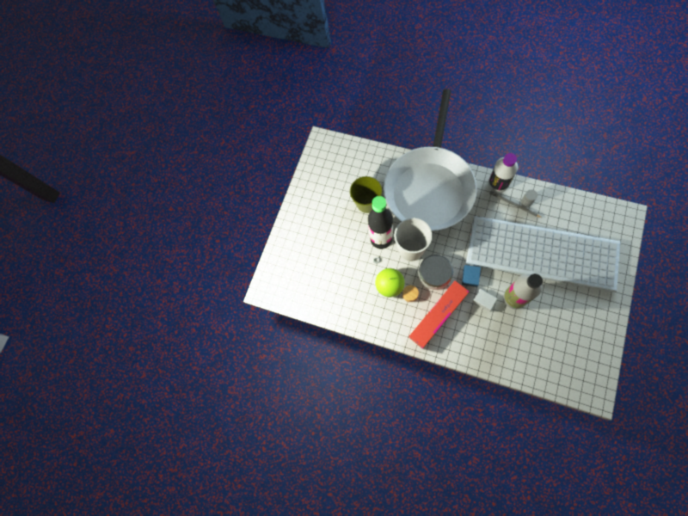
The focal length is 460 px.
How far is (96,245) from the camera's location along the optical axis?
6.522ft

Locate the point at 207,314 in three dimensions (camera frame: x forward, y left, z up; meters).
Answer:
(1.847, 0.544, -0.225)

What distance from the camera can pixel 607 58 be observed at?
2019mm

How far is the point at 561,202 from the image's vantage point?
120.7 cm

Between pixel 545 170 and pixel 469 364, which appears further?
pixel 545 170

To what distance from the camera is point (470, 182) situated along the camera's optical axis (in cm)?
121.4

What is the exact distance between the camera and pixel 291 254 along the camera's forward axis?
1237mm

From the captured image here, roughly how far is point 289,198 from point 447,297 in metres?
0.51

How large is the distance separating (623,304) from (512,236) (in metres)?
0.30

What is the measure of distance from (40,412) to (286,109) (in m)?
1.60

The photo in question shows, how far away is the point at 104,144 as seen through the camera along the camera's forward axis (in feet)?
7.03

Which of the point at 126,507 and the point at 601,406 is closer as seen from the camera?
the point at 601,406

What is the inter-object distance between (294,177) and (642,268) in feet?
4.45

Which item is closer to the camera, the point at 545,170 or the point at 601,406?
the point at 601,406

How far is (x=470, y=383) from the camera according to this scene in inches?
65.86

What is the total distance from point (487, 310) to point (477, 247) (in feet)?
0.53

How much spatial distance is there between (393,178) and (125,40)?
1842 mm

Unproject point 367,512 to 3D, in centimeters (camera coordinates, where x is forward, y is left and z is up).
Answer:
(158.0, -8.1, -87.0)

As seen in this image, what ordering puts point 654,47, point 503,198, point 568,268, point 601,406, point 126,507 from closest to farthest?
point 601,406, point 568,268, point 503,198, point 126,507, point 654,47

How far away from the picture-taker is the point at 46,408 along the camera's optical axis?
1796mm

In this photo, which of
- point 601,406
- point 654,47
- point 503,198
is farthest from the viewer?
point 654,47

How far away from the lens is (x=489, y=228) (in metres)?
1.19

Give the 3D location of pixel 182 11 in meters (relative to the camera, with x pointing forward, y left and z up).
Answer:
(2.338, 0.814, 1.245)
